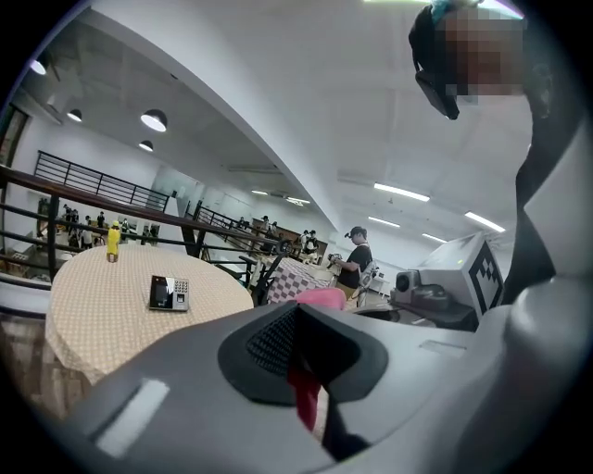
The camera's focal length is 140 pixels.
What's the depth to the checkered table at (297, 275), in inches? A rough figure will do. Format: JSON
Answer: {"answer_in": 73}
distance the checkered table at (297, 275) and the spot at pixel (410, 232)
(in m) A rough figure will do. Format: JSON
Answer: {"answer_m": 6.96}
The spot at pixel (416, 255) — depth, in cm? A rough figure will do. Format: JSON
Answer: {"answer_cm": 554}
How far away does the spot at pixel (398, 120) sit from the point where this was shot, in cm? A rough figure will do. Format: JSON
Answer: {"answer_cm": 188}
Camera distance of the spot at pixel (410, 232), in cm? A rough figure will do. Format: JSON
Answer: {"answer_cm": 587}
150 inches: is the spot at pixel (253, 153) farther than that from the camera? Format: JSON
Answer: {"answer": true}
